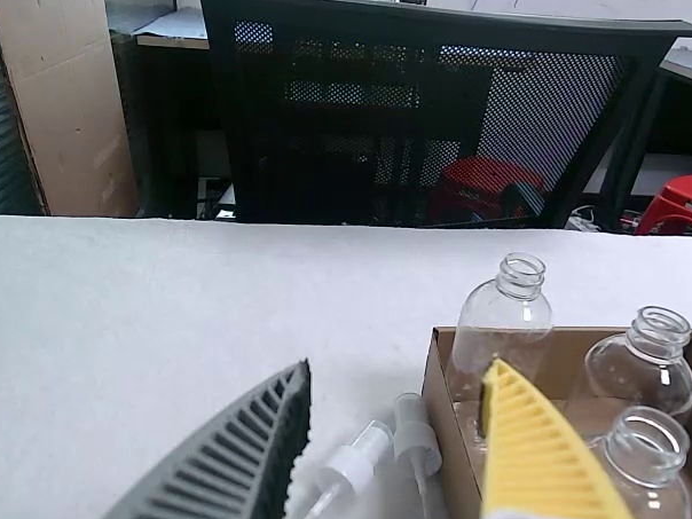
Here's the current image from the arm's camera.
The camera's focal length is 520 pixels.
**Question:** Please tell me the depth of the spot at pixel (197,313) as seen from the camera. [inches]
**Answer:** about 16.9 in

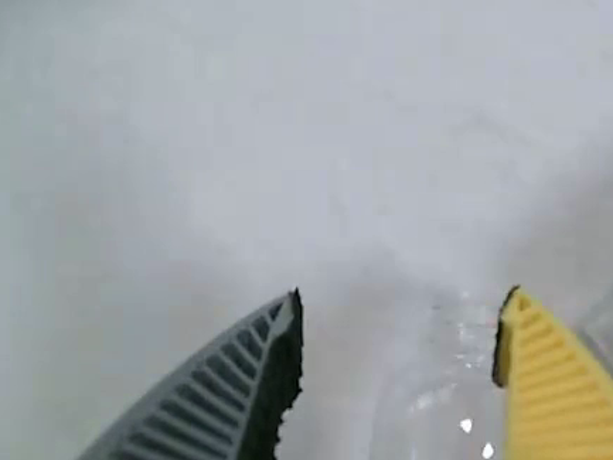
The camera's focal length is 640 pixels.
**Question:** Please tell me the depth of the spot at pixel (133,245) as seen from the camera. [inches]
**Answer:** about 8.8 in

